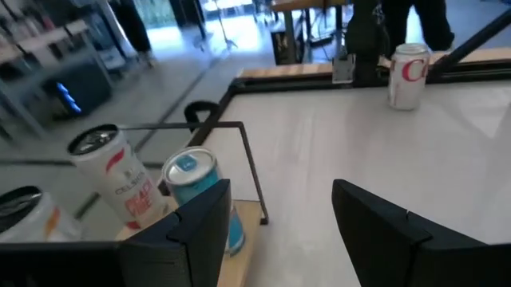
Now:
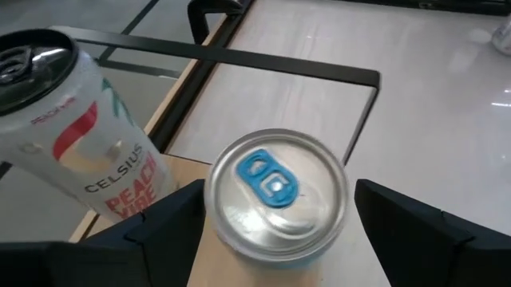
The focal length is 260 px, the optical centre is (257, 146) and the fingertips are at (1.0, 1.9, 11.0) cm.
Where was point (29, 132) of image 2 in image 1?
[95, 160]
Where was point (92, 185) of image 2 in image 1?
[119, 189]
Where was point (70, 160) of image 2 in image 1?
[111, 174]
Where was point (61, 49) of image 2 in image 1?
[113, 130]
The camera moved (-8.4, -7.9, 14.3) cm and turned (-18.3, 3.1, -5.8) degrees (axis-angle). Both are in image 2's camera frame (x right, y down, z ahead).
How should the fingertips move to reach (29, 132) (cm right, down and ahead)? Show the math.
Match in image 1: (95, 160)
Lens distortion: small
Corrected for the turn = (95, 160) rotated by (18.3, -3.1, 5.8) degrees = (70, 55)
Parallax in y = 55 - 132 = -77 px
Pixels from centre = 55 - 146 = -91 px
Depth = (focal length * move down - pixels from centre * move ahead) / parallax = (260 * (-7.9) - (-91) * 14.3) / (-77) = (-2054 - (-1301.3)) / (-77) = -752.7 / (-77) = 9.8 cm
Right of the camera ~ -8.8 cm
Down from the camera ~ -0.5 cm
Offset = (right, down, depth) - fingertips = (-8.8, -0.5, 9.8) - (1.0, 1.9, 11.0) = (-9.8, -2.4, -1.2) cm
Would closing now pinch that exact spot? no
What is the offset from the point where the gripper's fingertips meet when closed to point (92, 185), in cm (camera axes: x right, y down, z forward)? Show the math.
Match in image 1: (119, 189)
Lens distortion: small
Corrected for the turn = (119, 189) rotated by (18.3, -3.1, 5.8) degrees = (100, 90)
Parallax in y = 90 - 185 = -95 px
Pixels from centre = 90 - 146 = -56 px
Depth = (focal length * move down - pixels from centre * move ahead) / parallax = (260 * (-7.9) - (-56) * 14.3) / (-95) = (-2054 - (-800.8)) / (-95) = -1253.2 / (-95) = 13.2 cm
Right of the camera = (x - centre x) * depth / focal length = (92 - 257) * 13.2 / 260 = -8.4 cm
Down from the camera = (y - centre y) * depth / focal length = (185 - 146) * 13.2 / 260 = 2.0 cm
Offset = (right, down, depth) - fingertips = (-8.4, 2.0, 13.2) - (1.0, 1.9, 11.0) = (-9.4, 0.1, 2.2) cm
Would closing now pinch that exact spot? no
